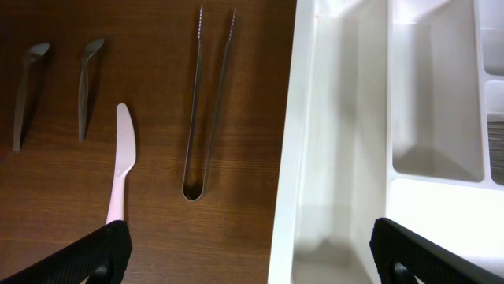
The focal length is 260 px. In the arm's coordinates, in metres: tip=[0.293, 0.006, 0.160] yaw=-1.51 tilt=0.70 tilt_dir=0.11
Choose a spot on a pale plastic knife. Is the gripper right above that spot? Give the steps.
Pale plastic knife: at (124, 148)
Where the gripper would land: (258, 216)
Error right in the image ≈ -0.146 m
Error up in the image ≈ 0.069 m
Image right, in the arm's axes = (cos(yaw), sin(yaw)) = (cos(-1.51), sin(-1.51)) = (0.061, -0.998)
Image up, in the arm's axes = (-sin(yaw), cos(yaw)) = (0.998, 0.061)
Move = error right × image right + error up × image up = -0.146 × (0.061, -0.998) + 0.069 × (0.998, 0.061) = (0.060, 0.150) m
Target = tip + move = (0.293, 0.006) + (0.060, 0.150) = (0.353, 0.156) m
Distance to move = √(0.060² + 0.150²) = 0.162 m
Lined up (within 0.02 m)? 0.162 ≥ 0.02, so no
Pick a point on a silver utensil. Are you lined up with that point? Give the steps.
Silver utensil: at (37, 50)
Where the gripper would land: (258, 216)
Error right in the image ≈ -0.266 m
Error up in the image ≈ 0.189 m
Image right, in the arm's axes = (cos(yaw), sin(yaw)) = (cos(-1.51), sin(-1.51)) = (0.061, -0.998)
Image up, in the arm's axes = (-sin(yaw), cos(yaw)) = (0.998, 0.061)
Move = error right × image right + error up × image up = -0.266 × (0.061, -0.998) + 0.189 × (0.998, 0.061) = (0.172, 0.277) m
Target = tip + move = (0.293, 0.006) + (0.172, 0.277) = (0.465, 0.283) m
Distance to move = √(0.172² + 0.277²) = 0.326 m
Lined up (within 0.02 m)? 0.326 ≥ 0.02, so no
